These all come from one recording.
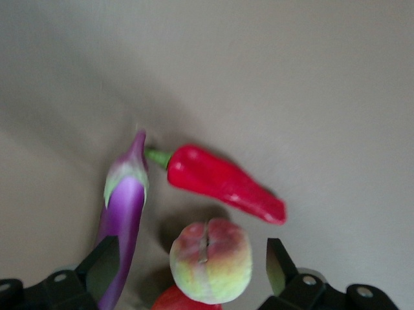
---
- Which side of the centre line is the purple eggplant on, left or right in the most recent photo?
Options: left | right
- left
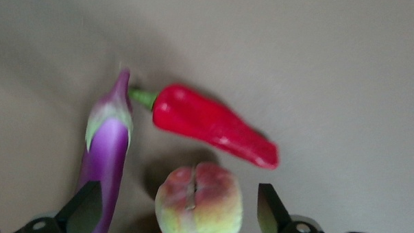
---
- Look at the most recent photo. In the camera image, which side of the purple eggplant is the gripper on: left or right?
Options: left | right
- right
